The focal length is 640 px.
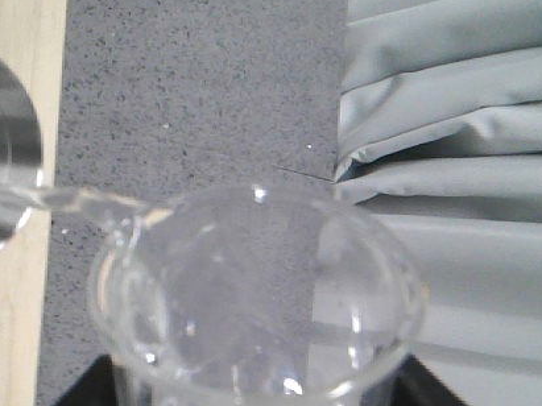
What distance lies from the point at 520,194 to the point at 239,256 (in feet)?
1.290

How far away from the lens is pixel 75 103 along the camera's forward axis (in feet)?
1.152

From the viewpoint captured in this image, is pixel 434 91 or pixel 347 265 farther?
pixel 434 91

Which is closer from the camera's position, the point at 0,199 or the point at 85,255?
the point at 0,199

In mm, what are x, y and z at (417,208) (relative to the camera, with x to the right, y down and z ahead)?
(125, 5, 555)

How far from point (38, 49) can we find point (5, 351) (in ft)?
0.470

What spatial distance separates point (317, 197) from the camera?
572mm

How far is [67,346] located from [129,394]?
26.3 cm

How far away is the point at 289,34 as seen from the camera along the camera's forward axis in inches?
20.83

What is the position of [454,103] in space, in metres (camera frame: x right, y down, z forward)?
(0.148, -0.080, 0.530)

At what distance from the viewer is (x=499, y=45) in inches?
21.11

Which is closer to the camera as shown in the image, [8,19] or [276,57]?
[8,19]

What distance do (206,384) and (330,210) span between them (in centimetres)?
7.8

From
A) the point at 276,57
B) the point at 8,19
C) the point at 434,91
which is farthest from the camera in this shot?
the point at 434,91

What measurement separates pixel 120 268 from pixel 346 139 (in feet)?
1.558

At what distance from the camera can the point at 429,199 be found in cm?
54.6

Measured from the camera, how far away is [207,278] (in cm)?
15.3

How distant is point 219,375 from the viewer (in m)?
0.153

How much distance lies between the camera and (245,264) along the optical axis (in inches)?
6.32

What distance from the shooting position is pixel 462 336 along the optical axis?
55.2cm

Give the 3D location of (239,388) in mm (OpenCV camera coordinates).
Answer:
(-7, 44, 151)

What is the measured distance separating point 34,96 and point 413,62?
36.7 cm

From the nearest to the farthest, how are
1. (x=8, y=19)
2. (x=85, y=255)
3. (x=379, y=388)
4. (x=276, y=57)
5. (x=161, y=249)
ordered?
(x=379, y=388) < (x=161, y=249) < (x=8, y=19) < (x=85, y=255) < (x=276, y=57)
